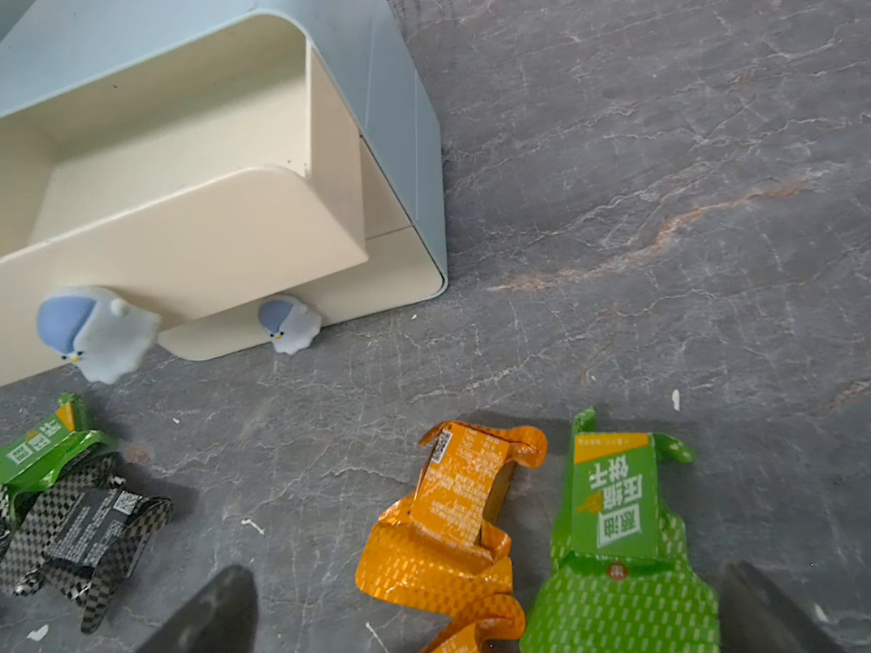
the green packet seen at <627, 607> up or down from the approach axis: down
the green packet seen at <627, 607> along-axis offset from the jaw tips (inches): 2.3
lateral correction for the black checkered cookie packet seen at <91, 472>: left
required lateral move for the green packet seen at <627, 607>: right
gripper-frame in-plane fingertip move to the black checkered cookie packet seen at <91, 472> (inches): 8.7 to the left, 5.5 down
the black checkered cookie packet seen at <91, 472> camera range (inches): 11.8
